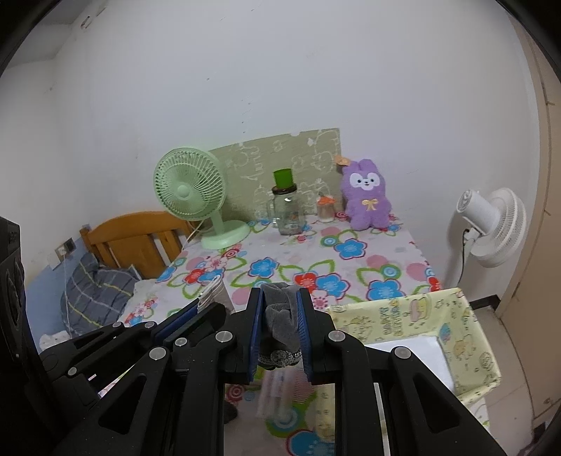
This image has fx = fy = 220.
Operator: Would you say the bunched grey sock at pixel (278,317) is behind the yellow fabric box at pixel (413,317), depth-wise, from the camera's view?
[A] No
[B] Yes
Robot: A
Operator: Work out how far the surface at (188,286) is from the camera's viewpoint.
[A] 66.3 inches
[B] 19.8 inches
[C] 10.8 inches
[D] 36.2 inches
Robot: B
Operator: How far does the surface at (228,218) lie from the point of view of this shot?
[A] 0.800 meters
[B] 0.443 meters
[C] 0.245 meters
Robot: A
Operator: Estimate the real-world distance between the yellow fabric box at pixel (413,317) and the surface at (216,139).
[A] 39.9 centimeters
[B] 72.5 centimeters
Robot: B
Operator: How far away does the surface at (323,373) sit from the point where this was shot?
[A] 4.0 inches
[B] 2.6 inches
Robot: B
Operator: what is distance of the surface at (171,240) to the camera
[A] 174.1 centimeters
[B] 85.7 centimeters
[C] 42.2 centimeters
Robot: B
